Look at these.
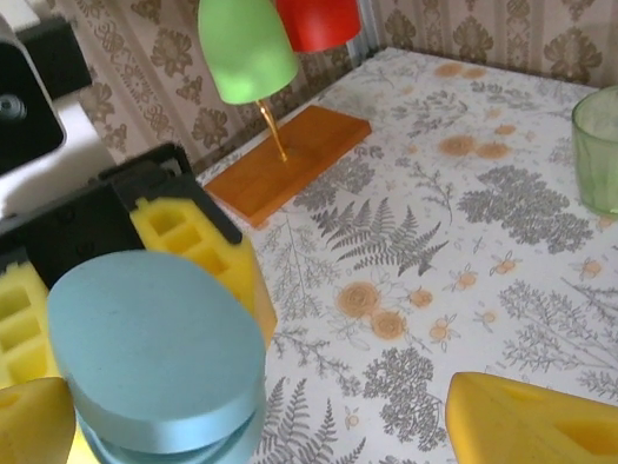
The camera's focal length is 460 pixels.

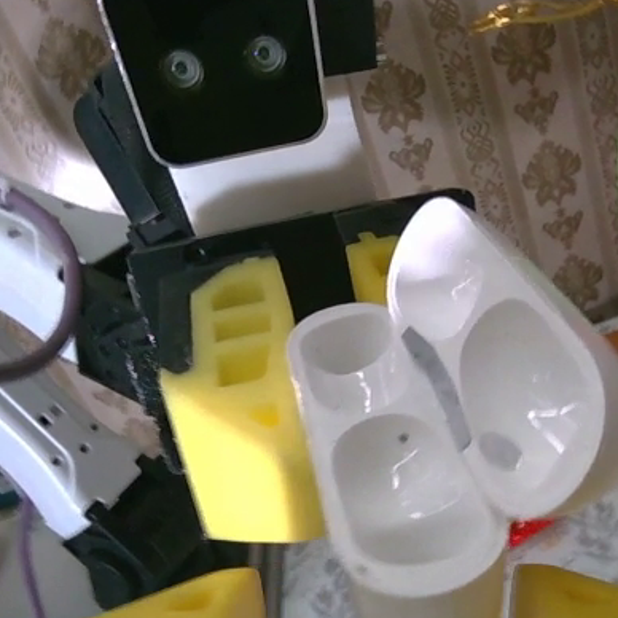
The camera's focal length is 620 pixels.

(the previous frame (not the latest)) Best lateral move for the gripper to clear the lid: right.
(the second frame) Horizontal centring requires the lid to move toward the left.
